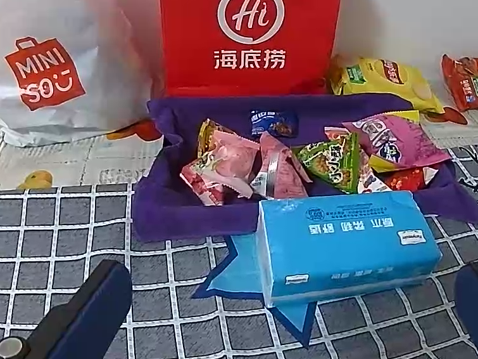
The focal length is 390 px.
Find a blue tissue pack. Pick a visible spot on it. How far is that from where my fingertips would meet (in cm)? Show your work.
Where the fingertips would meet: at (291, 255), depth ~ 13.1 cm
Blue tissue pack: at (344, 246), depth ~ 32.3 cm
Ahead = object depth - fingertip depth = 32.3 - 13.1 = 19.2 cm
Right of the fingertips ~ 4.5 cm
Down from the fingertips ~ 4.4 cm
Straight-line distance = sqrt(ahead**2 + right**2 + down**2) = sqrt(19.2**2 + 4.5**2 + 4.4**2) = 20.2 cm
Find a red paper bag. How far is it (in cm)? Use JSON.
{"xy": [252, 5], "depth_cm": 45.8}
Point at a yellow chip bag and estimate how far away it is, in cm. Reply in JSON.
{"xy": [385, 81], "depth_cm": 60.1}
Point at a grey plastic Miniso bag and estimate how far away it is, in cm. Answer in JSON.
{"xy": [40, 37], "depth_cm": 36.5}
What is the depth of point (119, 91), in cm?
46.7
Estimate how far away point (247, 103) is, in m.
0.532
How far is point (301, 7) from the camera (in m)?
0.470
